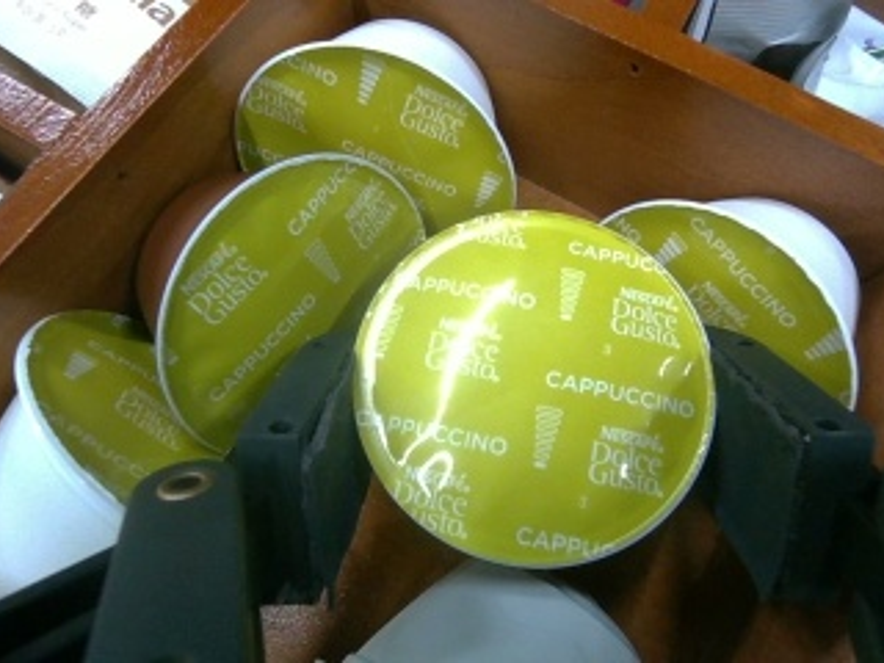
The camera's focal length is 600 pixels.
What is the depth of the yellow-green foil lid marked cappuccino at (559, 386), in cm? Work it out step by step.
Real span ≈ 4.7 cm
Opposite edges: (358, 409), (707, 370)
Span in the image = √((707 - 358)² + (409 - 370)²) = 351 px
Distance = focal length × real span / span in the image = 600 × 4.7 / 351 = 8.0 cm
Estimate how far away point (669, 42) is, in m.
0.10
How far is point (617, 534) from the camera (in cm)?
7.6
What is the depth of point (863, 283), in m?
0.12
